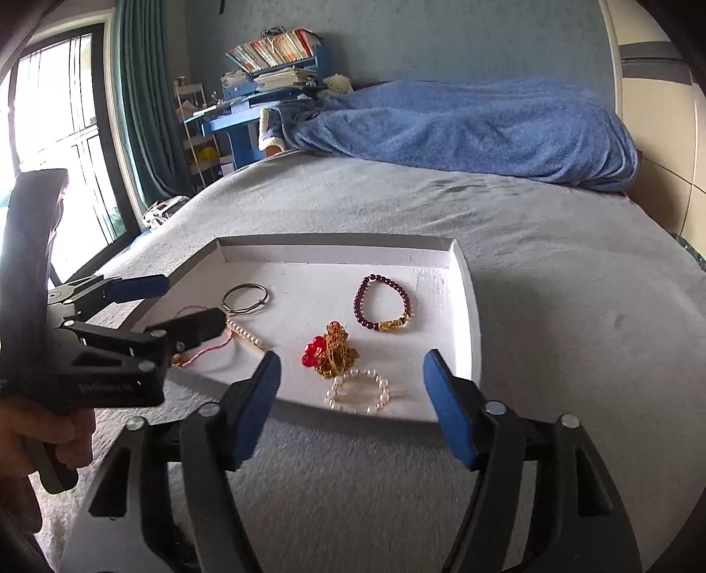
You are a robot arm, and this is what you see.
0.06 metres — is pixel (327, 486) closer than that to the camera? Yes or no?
No.
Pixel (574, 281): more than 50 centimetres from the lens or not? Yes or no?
No.
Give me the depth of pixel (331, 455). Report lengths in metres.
The depth is 0.136 metres.
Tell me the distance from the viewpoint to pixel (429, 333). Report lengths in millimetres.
Around 203 millimetres.
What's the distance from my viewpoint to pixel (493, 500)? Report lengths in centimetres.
Roughly 4.0 centimetres.
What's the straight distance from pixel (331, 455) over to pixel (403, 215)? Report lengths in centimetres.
35.8 centimetres or so.
